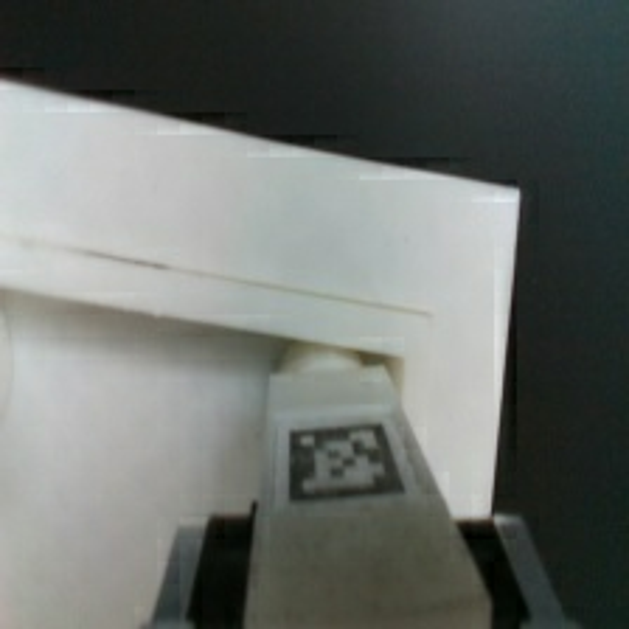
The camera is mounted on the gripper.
1. Say the depth of the point at [318, 155]. A rough figure will do.
11 cm.
2. Camera-wise, the point at [43, 335] or the point at [220, 183], which is closer?
The point at [220, 183].
3. Is the point at [80, 492] farther from the camera than the point at [475, 237], or is it the other way around?
The point at [80, 492].
4. Find the distance between the point at [116, 94] and the camera. A rough figure will do.
13 cm.
5. From the camera, how far is the point at [144, 534]? A rough figure will do.
14 cm.
6. Can you estimate how far the point at [116, 94] is from the point at [220, 183]? A rough figure will do.
5 cm.
7. Give the 3D distance separating the point at [80, 492] and the point at [43, 335]. A rough figure will do.
3 cm.
